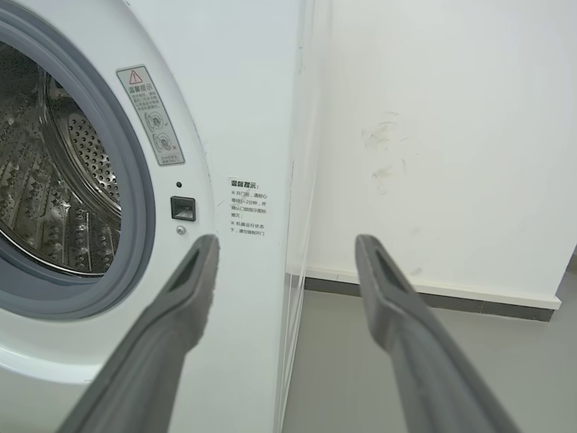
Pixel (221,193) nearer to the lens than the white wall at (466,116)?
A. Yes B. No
A.
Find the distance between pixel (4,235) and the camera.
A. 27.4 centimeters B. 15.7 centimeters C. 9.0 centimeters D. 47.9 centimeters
D.
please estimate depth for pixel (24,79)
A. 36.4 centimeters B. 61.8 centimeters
B.
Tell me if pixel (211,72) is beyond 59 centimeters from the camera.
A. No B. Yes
A.
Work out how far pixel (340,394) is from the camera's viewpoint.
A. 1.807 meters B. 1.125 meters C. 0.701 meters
C.
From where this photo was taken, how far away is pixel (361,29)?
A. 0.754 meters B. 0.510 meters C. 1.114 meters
A.
